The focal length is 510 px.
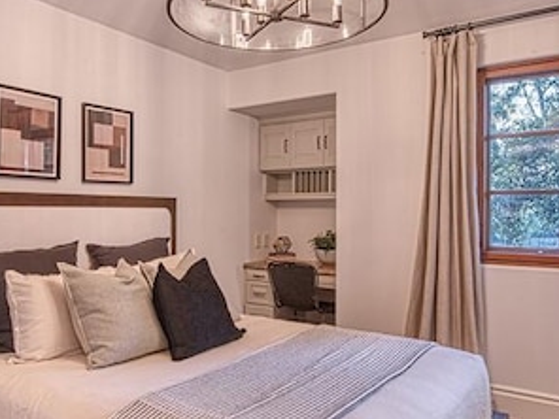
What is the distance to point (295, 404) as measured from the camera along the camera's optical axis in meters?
1.62

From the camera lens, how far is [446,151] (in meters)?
3.29

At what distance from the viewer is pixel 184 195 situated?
3928 millimetres

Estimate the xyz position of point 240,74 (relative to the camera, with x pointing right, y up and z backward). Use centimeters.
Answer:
(-34, 115, -433)

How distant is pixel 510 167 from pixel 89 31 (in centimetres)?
284

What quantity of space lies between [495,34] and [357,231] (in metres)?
1.57

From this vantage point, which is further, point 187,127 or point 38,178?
point 187,127

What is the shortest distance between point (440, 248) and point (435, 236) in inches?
3.4

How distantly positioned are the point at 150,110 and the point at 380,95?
166 centimetres

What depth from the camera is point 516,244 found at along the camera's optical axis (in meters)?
3.35

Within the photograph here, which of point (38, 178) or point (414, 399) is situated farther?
point (38, 178)

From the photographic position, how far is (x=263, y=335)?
260cm

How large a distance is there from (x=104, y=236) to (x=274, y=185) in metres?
2.08

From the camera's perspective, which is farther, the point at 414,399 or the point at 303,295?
the point at 303,295

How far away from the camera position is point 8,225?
8.73ft

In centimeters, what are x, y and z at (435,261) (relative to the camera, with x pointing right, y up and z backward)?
(98, -33, -330)

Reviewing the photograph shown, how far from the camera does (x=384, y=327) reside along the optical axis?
3678 millimetres

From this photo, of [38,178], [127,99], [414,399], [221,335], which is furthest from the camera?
[127,99]

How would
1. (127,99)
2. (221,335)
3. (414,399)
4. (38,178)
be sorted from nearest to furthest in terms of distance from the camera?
(414,399) → (221,335) → (38,178) → (127,99)

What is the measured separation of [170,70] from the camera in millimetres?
3807

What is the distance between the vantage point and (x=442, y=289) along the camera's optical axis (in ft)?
10.7

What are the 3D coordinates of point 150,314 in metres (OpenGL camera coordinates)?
(-0.60, -0.49, -2.30)

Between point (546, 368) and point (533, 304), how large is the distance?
1.26 ft
